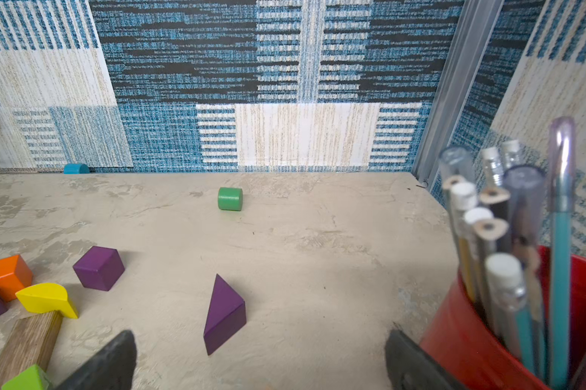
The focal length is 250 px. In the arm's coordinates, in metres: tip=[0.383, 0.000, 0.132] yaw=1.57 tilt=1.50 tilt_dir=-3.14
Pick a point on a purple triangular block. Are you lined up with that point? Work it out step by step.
Purple triangular block: at (225, 314)
Where the gripper would land if lowered vertically: below the picture
Gap right in the picture ≈ -0.032 m
Gap up in the picture ≈ 0.079 m
Picture right, in the arm's axes = (cos(yaw), sin(yaw)) = (cos(1.57), sin(1.57)) = (0.001, 1.000)
Picture up, in the arm's axes = (-sin(yaw), cos(yaw)) = (-1.000, 0.001)
Move = gap right * picture right + gap up * picture up = -0.032 * (0.001, 1.000) + 0.079 * (-1.000, 0.001) = (-0.079, -0.032) m
New position = tip + move = (0.383, 0.000) + (-0.079, -0.032) = (0.304, -0.032) m
Distance to move = sqrt((-0.079)^2 + (-0.032)^2) = 0.085 m
Lined up (within 0.02 m)? 0.085 >= 0.02, so no
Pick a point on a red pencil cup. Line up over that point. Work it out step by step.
Red pencil cup: at (472, 357)
Where the gripper would land if lowered vertically: below the picture
Gap right in the picture ≈ 0.087 m
Gap up in the picture ≈ 0.006 m
Picture right, in the arm's axes = (cos(yaw), sin(yaw)) = (cos(1.57), sin(1.57)) = (0.001, 1.000)
Picture up, in the arm's axes = (-sin(yaw), cos(yaw)) = (-1.000, 0.001)
Move = gap right * picture right + gap up * picture up = 0.087 * (0.001, 1.000) + 0.006 * (-1.000, 0.001) = (-0.006, 0.087) m
New position = tip + move = (0.383, 0.000) + (-0.006, 0.087) = (0.377, 0.087) m
Distance to move = sqrt((-0.006)^2 + 0.087^2) = 0.087 m
Lined up before the move (within 0.02 m)? 0.087 >= 0.02, so no
